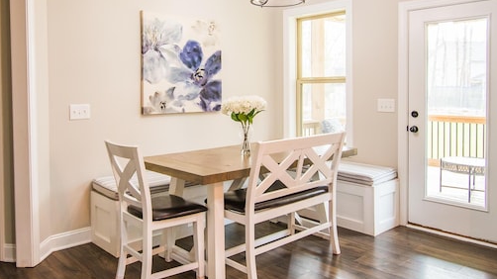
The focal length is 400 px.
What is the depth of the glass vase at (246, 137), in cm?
302.3
